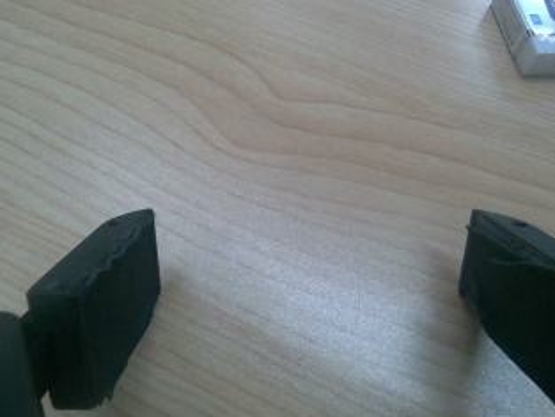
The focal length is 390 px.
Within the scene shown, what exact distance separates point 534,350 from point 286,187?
2.83 inches

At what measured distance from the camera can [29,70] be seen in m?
0.141

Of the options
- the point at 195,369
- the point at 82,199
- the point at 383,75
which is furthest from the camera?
the point at 383,75

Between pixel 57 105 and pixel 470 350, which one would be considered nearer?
pixel 470 350

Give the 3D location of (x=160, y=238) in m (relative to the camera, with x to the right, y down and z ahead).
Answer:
(-0.033, 0.009, 0.109)

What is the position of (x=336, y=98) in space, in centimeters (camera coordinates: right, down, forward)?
(2.0, -3.8, 13.4)

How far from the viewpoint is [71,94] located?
0.135m

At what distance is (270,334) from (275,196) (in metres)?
0.040

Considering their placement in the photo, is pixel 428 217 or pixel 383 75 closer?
pixel 428 217

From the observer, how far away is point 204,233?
10.9 centimetres

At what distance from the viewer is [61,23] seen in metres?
0.154

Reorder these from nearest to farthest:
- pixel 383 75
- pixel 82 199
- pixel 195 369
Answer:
pixel 195 369
pixel 82 199
pixel 383 75

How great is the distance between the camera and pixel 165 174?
11.9cm

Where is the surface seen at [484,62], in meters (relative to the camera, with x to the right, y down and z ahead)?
(0.077, -0.054, 0.142)

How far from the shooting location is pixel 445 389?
90mm

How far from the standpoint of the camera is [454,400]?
3.49 inches

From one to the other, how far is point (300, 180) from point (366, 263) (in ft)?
0.104

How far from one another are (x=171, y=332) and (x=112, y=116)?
7.7 centimetres

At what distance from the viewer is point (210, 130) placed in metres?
0.127

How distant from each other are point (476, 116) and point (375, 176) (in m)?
0.044

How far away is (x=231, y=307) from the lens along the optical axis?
0.325 ft

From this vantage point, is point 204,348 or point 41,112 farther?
point 41,112

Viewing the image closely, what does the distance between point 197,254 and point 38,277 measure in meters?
0.043
